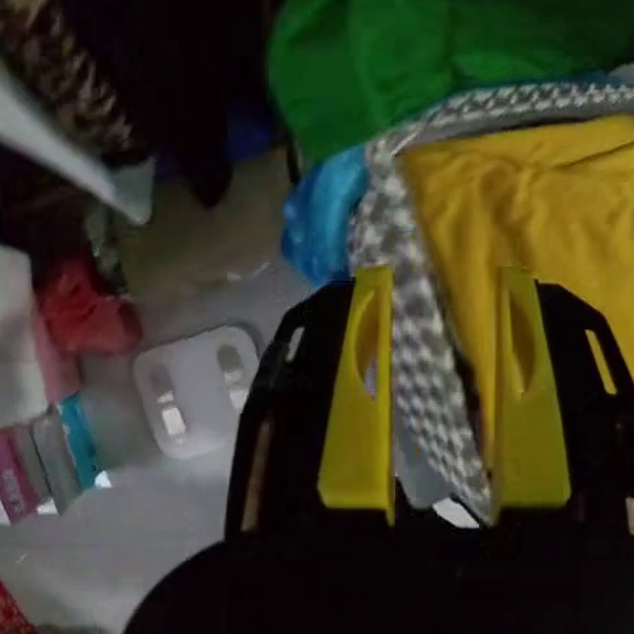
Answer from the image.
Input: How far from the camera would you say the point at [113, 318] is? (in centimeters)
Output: 83.1 centimeters.
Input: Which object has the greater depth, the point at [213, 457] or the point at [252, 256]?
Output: The point at [213, 457].
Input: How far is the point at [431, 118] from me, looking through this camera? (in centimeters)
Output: 22.0 centimeters.
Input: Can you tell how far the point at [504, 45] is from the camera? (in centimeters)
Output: 21.9 centimeters.
